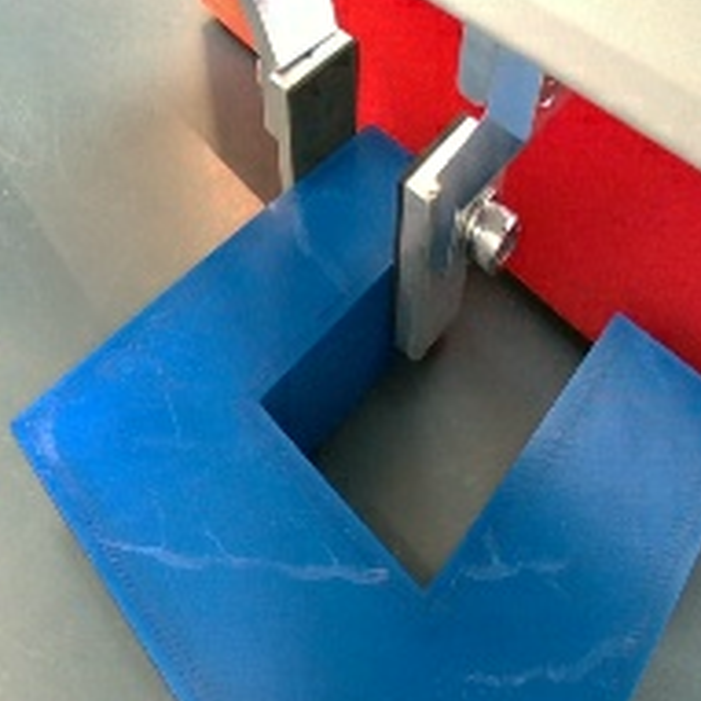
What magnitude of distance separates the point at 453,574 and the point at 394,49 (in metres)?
0.114

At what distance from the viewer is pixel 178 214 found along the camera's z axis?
0.574 feet

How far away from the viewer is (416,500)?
132 mm

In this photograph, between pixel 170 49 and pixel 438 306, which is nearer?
pixel 438 306

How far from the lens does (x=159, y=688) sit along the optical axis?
0.359ft

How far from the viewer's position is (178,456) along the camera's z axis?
10.2cm

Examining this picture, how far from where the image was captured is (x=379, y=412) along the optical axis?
0.469 feet

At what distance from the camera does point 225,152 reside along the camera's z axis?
0.190m

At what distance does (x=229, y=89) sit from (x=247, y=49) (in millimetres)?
21

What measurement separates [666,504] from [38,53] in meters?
0.232

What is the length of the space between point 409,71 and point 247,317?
0.077 meters

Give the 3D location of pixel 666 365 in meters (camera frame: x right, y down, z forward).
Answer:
(0.063, 0.002, 0.115)

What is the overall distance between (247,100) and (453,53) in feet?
0.279

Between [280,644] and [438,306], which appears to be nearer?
[280,644]

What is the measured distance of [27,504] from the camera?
0.416ft

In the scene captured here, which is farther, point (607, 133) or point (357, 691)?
point (607, 133)

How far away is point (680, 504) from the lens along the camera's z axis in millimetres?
100

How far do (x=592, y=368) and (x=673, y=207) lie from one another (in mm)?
33

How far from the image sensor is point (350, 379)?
13.5 cm

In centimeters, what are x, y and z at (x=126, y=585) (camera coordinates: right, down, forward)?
(-3.6, 2.8, 9.0)

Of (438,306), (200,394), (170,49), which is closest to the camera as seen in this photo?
(200,394)

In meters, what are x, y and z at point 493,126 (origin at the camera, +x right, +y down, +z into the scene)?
(0.028, -0.033, 0.116)

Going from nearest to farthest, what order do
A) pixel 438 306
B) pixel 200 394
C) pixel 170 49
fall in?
pixel 200 394 → pixel 438 306 → pixel 170 49
